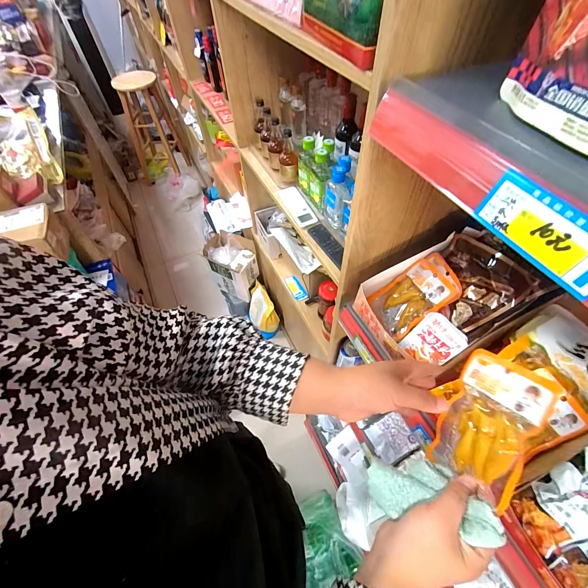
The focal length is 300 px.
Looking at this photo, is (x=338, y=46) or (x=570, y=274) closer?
(x=570, y=274)

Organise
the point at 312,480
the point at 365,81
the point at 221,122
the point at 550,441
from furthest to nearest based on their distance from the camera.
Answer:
1. the point at 312,480
2. the point at 221,122
3. the point at 550,441
4. the point at 365,81

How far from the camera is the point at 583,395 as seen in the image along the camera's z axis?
394mm

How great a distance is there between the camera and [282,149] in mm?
735

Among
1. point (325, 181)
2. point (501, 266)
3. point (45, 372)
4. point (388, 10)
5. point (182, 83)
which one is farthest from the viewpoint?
point (182, 83)

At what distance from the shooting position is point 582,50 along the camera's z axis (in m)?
0.193

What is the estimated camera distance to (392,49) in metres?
0.278

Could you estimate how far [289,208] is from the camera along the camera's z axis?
2.319ft

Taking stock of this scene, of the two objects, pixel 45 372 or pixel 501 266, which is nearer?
pixel 45 372

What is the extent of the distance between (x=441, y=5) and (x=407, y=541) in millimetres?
497

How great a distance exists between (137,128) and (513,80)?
2550 mm

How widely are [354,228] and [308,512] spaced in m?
0.968

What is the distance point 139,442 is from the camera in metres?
0.197

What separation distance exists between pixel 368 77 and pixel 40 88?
1757 mm

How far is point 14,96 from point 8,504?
146.8 centimetres

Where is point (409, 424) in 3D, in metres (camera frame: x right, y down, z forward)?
(0.181, 0.204, 0.462)

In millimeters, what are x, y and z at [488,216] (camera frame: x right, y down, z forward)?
(143, -57, 217)

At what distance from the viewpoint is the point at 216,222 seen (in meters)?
1.545

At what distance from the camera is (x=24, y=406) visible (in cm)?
15.8

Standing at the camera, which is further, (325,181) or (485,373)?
(325,181)

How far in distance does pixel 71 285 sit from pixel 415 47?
14.67 inches

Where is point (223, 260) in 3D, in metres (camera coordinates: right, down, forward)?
(-0.334, -0.157, 1.398)

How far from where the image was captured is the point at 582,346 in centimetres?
39.3
